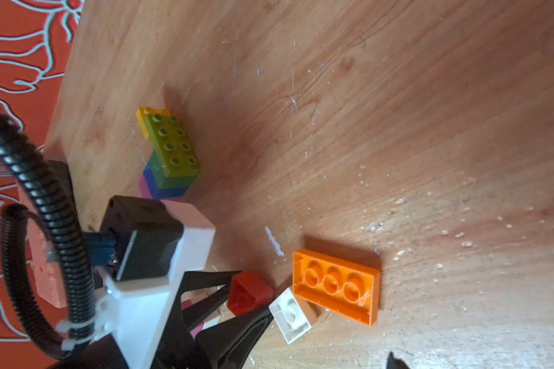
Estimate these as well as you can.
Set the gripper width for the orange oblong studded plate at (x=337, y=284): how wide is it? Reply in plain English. The orange oblong studded plate at (x=337, y=284) is approximately 4 centimeters in width.
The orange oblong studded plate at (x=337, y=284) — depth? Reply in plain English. From the viewpoint of this photo, the orange oblong studded plate at (x=337, y=284) is 19 centimeters away.
